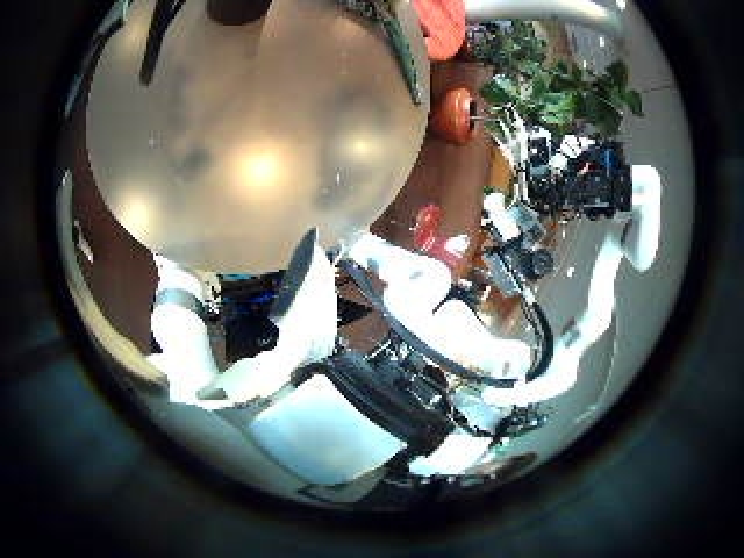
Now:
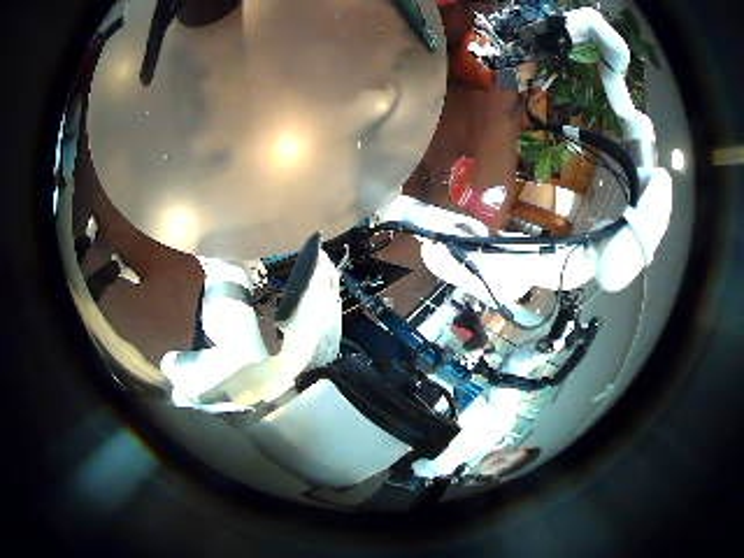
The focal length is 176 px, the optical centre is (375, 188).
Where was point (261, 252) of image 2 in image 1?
[225, 266]
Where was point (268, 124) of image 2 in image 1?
[257, 140]
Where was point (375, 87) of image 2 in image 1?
[359, 127]
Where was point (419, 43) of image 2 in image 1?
[407, 94]
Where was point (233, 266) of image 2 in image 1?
[188, 274]
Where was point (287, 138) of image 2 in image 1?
[271, 157]
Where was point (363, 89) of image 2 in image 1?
[348, 126]
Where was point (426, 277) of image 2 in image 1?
[384, 322]
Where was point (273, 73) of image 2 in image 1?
[273, 93]
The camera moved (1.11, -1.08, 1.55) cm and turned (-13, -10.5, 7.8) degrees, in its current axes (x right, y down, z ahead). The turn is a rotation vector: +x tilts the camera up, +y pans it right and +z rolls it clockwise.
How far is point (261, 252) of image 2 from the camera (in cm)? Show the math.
In image 1: (225, 266)
Lens distortion: too large to triangulate
Depth ≈ 28.5 cm
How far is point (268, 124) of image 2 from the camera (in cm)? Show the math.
In image 1: (257, 140)
Lens distortion: too large to triangulate
Depth ≈ 24.2 cm
